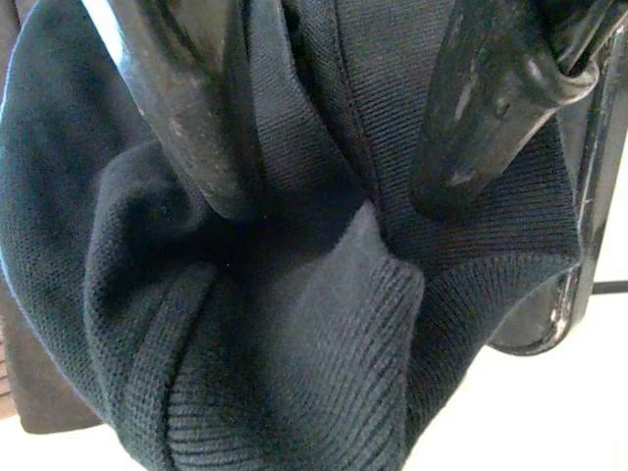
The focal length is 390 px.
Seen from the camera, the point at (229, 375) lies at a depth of 0.07 m.
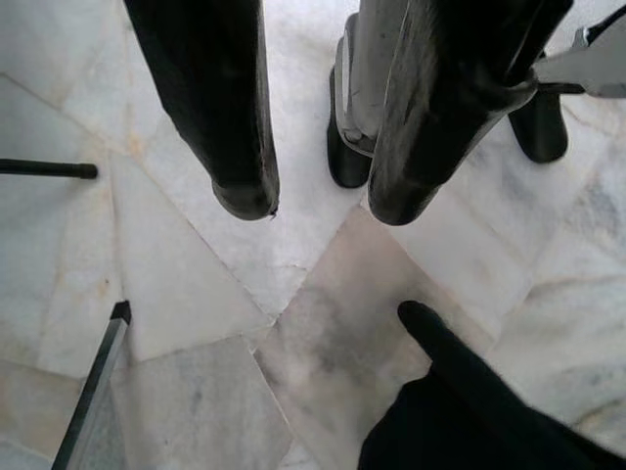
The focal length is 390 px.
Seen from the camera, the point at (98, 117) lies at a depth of 0.58 m.
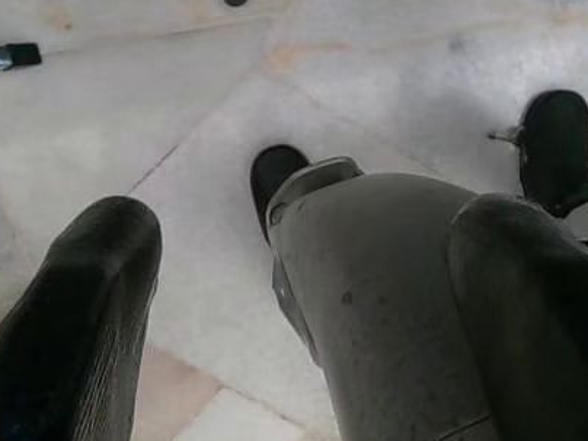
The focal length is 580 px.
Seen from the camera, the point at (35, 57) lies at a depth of 0.55 m.
